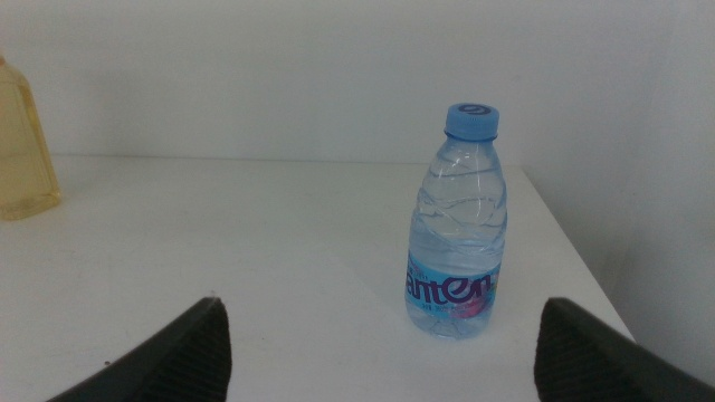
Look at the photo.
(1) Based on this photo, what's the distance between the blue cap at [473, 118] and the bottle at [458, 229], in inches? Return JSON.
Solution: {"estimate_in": 2.9}
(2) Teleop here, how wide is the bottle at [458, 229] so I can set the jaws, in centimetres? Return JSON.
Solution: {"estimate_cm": 6.2}
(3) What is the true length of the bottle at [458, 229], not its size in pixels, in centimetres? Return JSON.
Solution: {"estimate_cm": 16.6}
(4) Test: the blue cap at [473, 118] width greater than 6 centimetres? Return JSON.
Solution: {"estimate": false}
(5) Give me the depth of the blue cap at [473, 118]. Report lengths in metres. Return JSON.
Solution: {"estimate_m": 0.304}
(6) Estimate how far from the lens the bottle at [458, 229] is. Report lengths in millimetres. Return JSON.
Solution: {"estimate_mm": 330}
